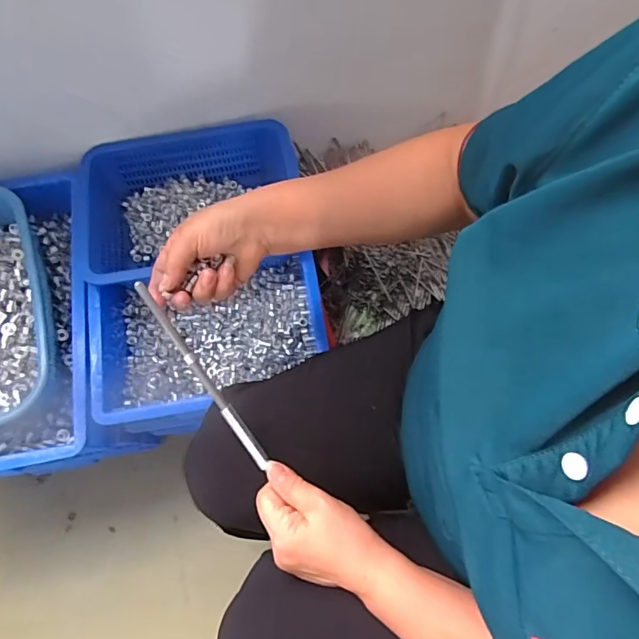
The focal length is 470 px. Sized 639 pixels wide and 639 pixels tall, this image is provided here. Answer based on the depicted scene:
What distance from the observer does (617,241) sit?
19.9 cm

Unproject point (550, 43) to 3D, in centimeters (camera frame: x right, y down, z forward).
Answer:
(35.8, -42.9, 72.7)

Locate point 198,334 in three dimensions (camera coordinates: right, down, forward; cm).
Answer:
(-18.1, 2.2, 69.4)

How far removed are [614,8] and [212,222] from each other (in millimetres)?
704

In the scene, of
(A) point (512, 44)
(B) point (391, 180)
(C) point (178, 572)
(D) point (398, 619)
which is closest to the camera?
(D) point (398, 619)

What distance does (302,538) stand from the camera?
38.3 centimetres

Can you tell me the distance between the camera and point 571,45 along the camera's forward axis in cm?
74.0

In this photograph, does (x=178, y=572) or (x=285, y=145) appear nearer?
(x=285, y=145)

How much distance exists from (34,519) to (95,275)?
52.2 centimetres

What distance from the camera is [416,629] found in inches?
14.12

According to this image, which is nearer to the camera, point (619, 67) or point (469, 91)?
point (619, 67)

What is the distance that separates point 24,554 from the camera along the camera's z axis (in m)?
0.815

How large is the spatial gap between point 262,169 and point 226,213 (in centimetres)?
37.1

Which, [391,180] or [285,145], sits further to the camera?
[285,145]

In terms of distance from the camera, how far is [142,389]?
656mm

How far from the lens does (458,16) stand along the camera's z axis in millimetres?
647

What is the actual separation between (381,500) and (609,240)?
37.1cm

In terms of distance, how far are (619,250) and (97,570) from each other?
928 mm

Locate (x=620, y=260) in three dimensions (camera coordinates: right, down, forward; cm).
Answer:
(12.5, -2.5, 19.8)

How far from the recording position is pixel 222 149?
0.721m

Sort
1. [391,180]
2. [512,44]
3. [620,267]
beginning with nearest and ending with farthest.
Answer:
1. [620,267]
2. [391,180]
3. [512,44]

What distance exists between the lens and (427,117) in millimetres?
818

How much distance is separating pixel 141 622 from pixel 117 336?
49.8 centimetres
